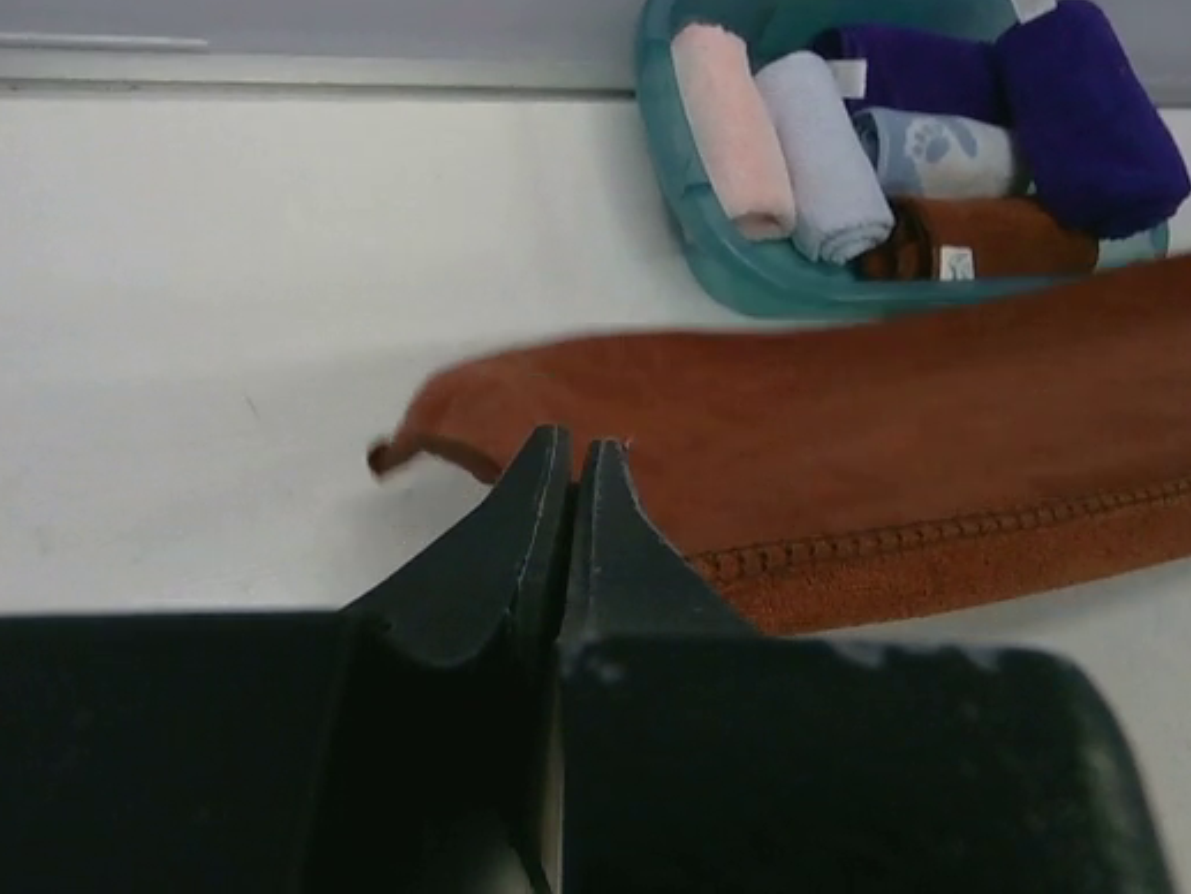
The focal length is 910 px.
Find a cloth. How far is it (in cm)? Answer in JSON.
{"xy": [924, 155], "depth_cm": 59.5}
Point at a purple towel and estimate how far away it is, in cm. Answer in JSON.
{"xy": [1104, 157], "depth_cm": 57.2}
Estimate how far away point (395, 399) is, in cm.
47.8
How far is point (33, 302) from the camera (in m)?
0.439
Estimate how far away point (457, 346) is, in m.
0.500
